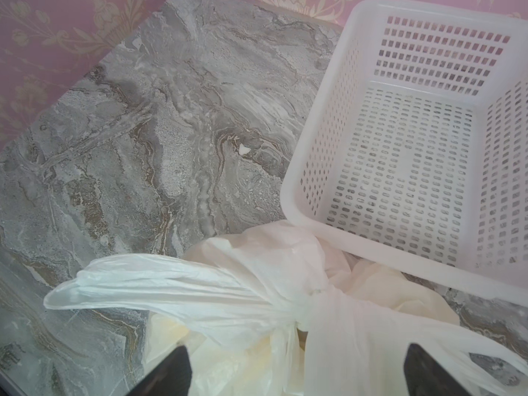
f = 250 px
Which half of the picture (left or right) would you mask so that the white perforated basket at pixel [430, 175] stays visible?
left
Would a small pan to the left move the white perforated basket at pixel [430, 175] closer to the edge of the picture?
yes
